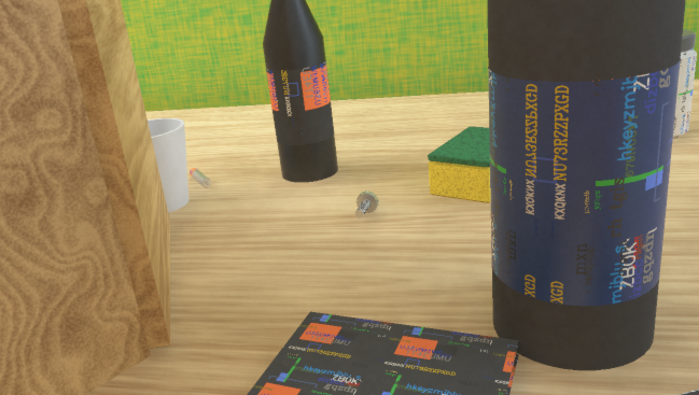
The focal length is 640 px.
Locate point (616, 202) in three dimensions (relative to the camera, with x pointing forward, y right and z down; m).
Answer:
(0.305, 0.125, 0.003)

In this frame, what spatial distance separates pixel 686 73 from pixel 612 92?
40.4cm

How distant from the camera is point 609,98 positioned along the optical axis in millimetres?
286

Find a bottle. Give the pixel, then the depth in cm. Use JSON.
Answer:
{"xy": [296, 72], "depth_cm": 60.3}

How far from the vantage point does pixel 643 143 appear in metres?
0.297

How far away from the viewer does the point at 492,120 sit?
1.087 feet

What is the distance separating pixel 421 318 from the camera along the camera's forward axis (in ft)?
1.318

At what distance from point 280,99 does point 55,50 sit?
31.6cm

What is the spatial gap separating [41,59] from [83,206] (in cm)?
7.9

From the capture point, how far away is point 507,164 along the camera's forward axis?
324mm

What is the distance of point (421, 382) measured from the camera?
0.329m

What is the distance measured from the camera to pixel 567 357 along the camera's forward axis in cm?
34.2

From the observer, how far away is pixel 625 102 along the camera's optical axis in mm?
287

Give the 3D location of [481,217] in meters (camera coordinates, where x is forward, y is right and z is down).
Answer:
(0.528, 0.108, 0.017)

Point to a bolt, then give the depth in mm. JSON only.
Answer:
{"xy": [366, 203], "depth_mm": 547}

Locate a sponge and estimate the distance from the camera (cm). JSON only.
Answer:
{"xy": [462, 166], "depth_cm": 55.3}
